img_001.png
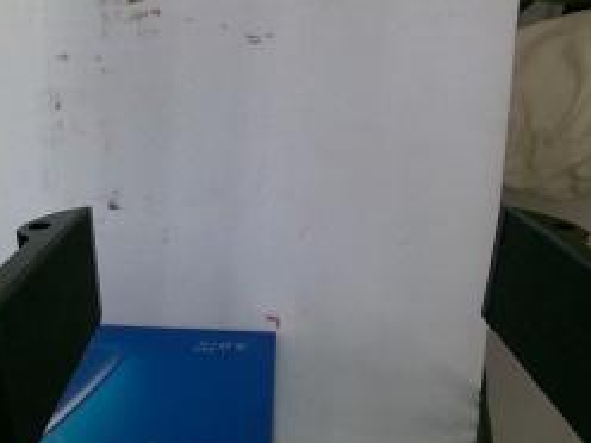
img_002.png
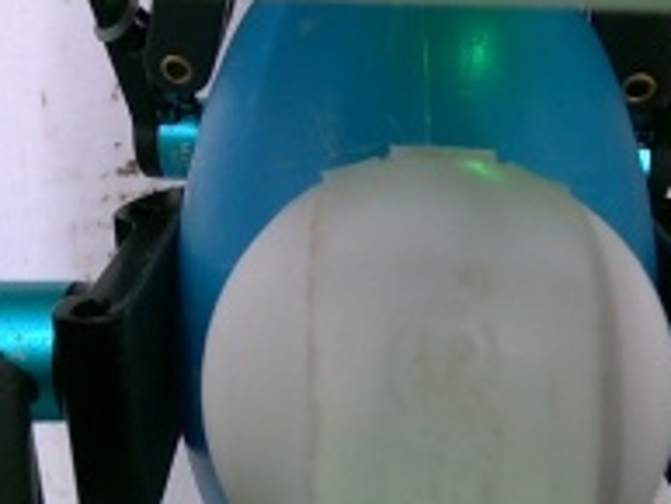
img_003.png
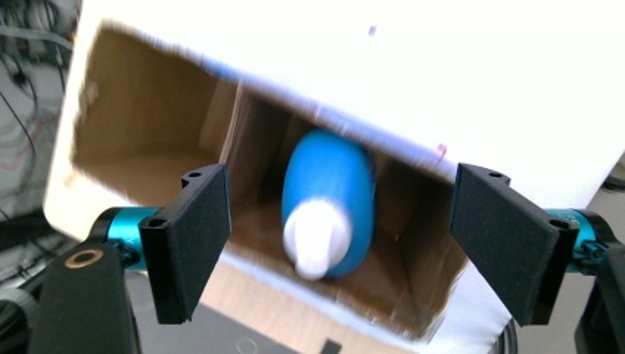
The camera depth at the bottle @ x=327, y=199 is 15.5 cm.
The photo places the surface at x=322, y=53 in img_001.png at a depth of 33.3 cm.
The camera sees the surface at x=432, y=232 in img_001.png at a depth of 35.3 cm.
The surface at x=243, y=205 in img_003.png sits 27.7 cm from the camera.
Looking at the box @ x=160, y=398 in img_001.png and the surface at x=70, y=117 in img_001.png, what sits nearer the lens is the box @ x=160, y=398 in img_001.png.
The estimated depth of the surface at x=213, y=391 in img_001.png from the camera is 27.3 cm.
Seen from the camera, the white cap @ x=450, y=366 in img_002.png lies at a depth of 5.7 cm.
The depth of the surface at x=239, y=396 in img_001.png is 27.1 cm.
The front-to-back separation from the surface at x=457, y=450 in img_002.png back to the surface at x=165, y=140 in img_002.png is 11.3 cm.
